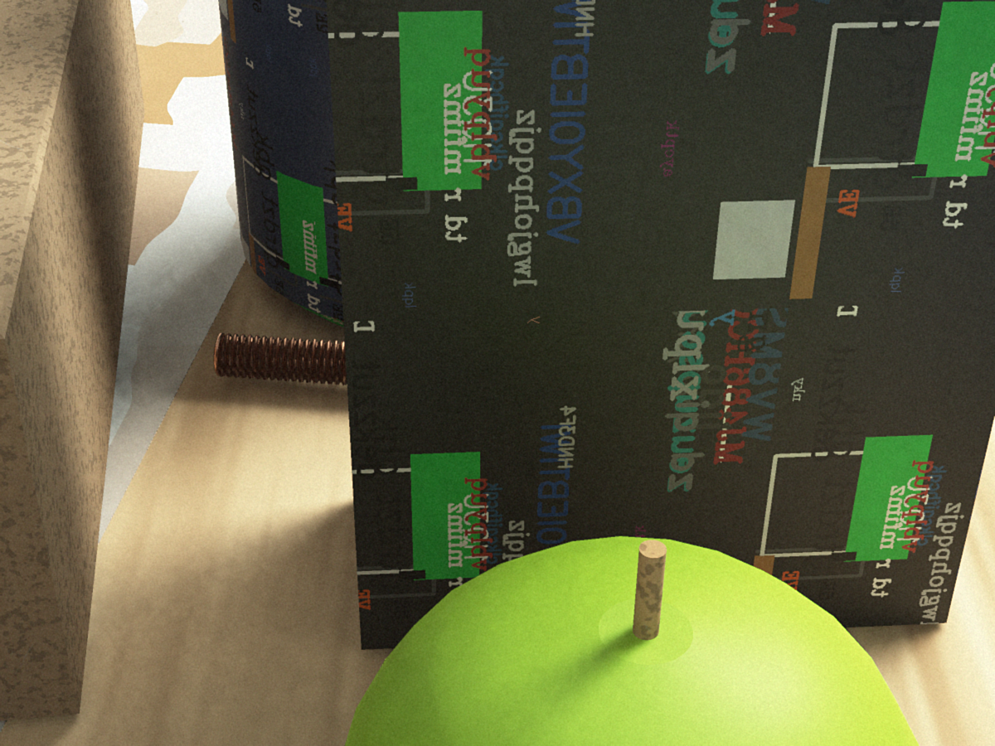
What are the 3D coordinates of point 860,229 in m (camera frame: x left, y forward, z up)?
(-0.044, 0.192, 0.017)

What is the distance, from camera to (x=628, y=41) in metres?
0.176

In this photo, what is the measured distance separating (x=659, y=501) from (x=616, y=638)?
6.7 cm

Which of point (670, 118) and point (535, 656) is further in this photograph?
point (670, 118)

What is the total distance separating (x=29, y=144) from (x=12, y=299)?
4.0cm

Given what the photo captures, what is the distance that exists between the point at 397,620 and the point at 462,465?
0.029 m

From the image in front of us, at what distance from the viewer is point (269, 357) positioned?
0.273 metres

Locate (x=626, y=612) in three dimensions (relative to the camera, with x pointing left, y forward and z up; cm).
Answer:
(-1.2, 15.1, -2.3)

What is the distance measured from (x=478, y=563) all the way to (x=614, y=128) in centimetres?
6.7

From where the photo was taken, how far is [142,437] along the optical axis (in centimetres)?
26.7

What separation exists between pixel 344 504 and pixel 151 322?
2.64 inches

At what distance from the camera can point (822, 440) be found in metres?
0.210

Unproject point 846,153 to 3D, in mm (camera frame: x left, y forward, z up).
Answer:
(-41, 186, 26)

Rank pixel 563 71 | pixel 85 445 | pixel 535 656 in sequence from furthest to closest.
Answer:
pixel 85 445, pixel 563 71, pixel 535 656

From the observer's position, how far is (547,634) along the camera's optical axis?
15.0cm

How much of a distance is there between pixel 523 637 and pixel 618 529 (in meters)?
0.068

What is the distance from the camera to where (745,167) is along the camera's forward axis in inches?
7.32

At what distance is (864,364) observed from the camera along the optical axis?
0.204 m

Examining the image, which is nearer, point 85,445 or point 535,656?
point 535,656

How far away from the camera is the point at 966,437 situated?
0.694 feet

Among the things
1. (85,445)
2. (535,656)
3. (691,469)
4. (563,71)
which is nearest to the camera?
(535,656)

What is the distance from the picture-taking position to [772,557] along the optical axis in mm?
221

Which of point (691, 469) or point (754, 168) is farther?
point (691, 469)
